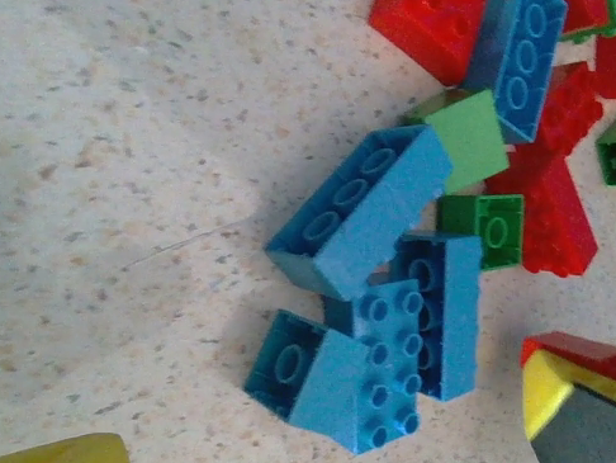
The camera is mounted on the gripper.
Prompt: Drag the green brick at x=492, y=217 horizontally toward the nearest side edge of the frame. Which of its sides is at the back, right or left?
Response: Left.

Prompt: Which side border of the image, right or left, has more space between it and the green brick at x=492, y=217?
Response: Left.

